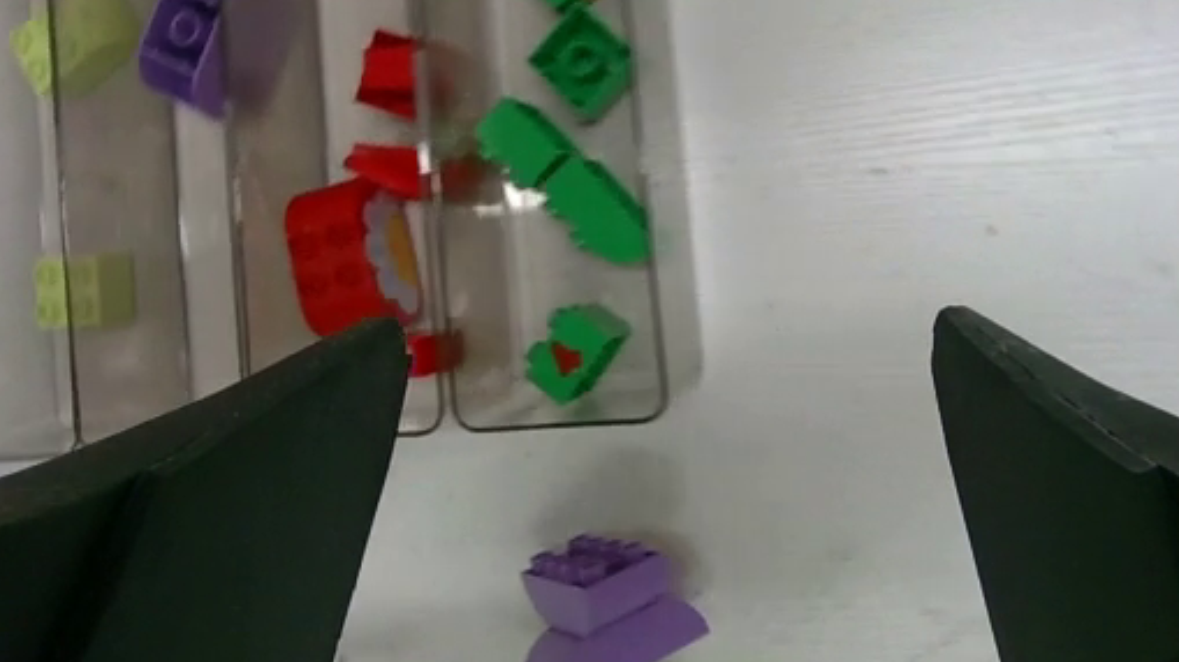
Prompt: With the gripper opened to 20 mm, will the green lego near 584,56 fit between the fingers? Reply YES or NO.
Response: NO.

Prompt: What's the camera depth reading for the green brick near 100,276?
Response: Its depth is about 403 mm.

